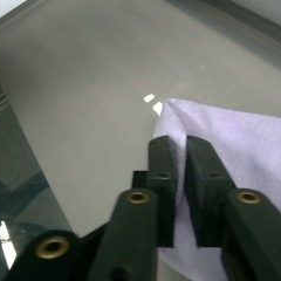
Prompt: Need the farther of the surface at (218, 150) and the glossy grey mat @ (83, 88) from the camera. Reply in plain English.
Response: The glossy grey mat @ (83, 88) is further away.

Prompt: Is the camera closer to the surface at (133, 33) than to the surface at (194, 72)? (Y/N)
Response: N.

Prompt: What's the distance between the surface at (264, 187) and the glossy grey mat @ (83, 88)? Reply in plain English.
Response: About 0.129 m.

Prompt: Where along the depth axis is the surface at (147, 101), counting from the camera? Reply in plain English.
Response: 0.156 m.

